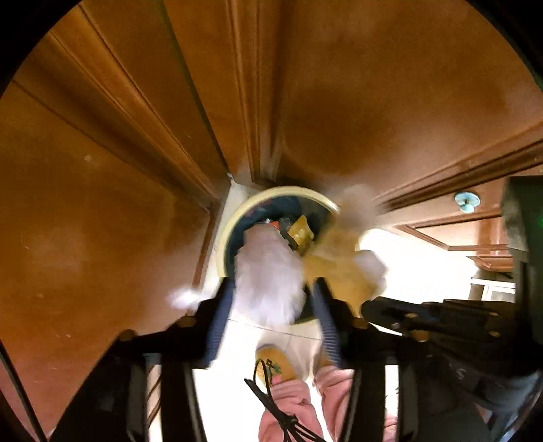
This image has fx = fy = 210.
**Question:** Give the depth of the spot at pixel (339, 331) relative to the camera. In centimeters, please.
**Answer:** 7.7 centimeters

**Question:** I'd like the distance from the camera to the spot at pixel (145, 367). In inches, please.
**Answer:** 2.4 inches

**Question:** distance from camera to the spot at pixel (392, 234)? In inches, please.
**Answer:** 22.5 inches

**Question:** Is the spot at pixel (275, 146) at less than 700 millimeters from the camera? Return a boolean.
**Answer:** true

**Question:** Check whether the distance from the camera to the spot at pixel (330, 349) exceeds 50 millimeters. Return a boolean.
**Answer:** true

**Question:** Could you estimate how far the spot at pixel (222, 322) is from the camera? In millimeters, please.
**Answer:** 97 millimeters

